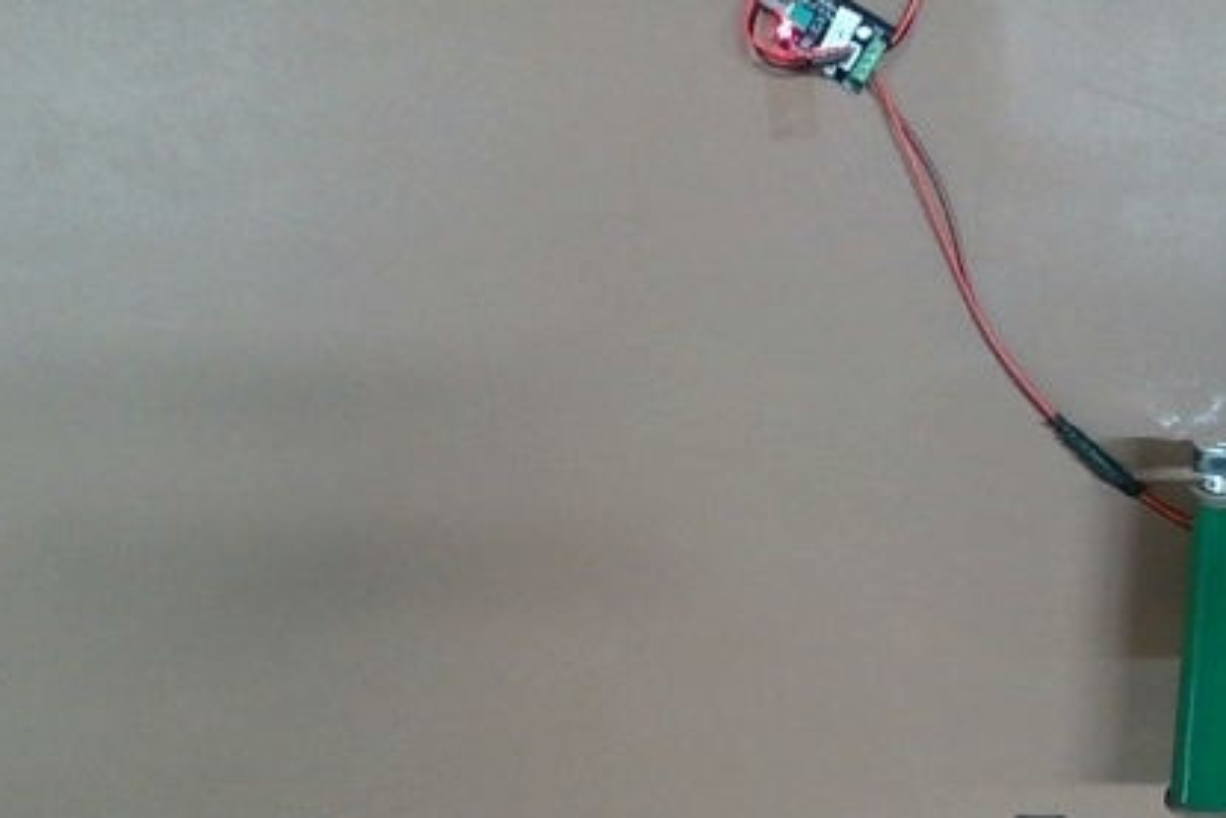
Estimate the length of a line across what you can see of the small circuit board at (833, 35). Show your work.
Physical size ~ 5.0 cm
Edge pixels: (789, 7), (879, 64)
Size in the image = sqrt((879 - 789)**2 + (64 - 7)**2) = 107 px
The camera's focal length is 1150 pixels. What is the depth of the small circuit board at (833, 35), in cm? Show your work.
Distance from the camera = focal length * physical size / size in the image = 1150 * 5.0 / 107 = 53.7 cm
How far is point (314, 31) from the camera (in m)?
0.550
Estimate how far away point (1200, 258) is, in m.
0.566
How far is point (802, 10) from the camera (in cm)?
53.6
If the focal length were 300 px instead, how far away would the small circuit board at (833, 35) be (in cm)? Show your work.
Distance from the camera = focal length * physical size / size in the image = 300 * 5.0 / 107 = 14.0 cm
